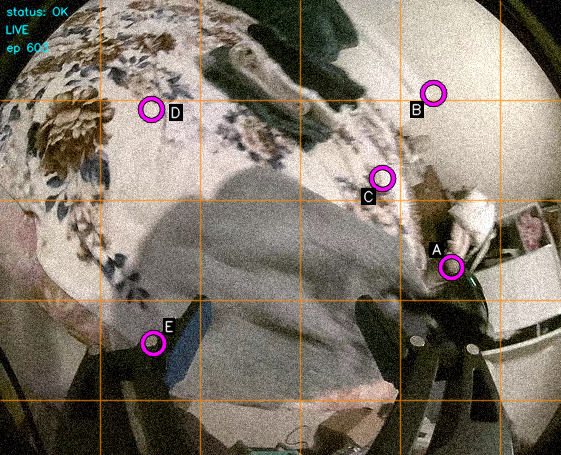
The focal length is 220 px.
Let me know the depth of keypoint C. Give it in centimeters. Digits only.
69.7
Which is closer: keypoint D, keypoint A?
keypoint D
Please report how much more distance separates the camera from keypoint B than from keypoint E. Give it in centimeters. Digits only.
108.9
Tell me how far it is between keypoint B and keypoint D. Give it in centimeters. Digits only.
200.9
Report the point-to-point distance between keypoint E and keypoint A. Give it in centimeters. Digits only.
211.6
